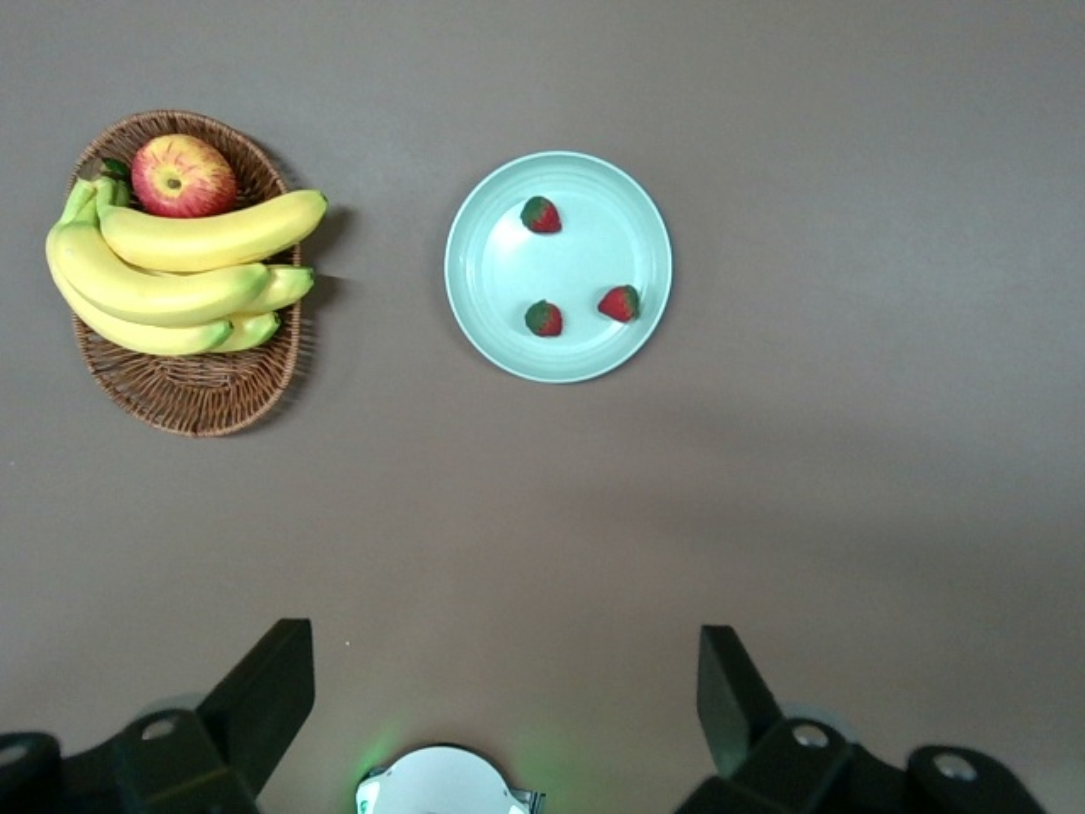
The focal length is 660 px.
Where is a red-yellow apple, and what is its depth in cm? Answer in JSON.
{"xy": [180, 173], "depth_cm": 51.2}
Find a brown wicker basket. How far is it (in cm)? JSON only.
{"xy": [204, 404], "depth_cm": 60.9}
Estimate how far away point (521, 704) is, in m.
0.691
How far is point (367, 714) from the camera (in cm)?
69.7
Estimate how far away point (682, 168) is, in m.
0.578
